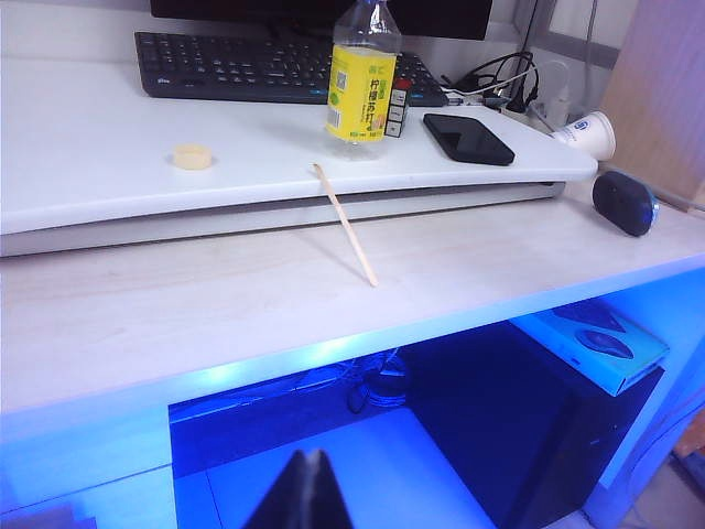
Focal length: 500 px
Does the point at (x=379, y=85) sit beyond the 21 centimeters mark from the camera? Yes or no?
yes
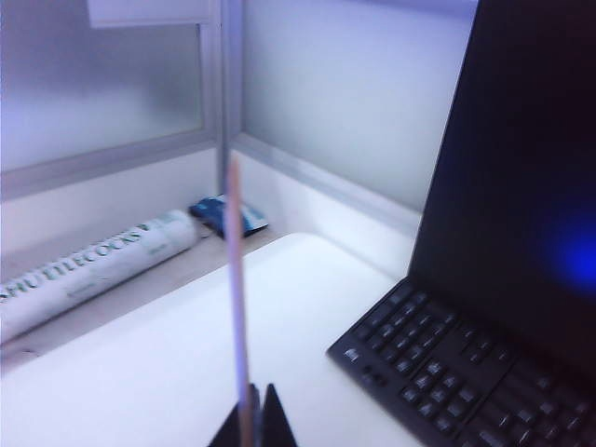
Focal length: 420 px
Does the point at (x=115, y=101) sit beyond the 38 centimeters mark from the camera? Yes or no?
yes
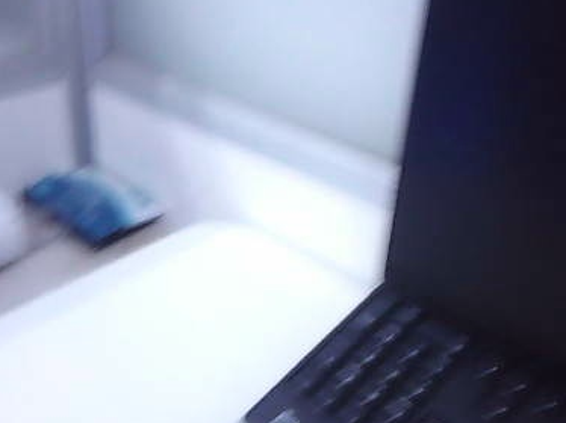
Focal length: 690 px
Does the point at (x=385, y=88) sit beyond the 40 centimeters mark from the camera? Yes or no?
yes
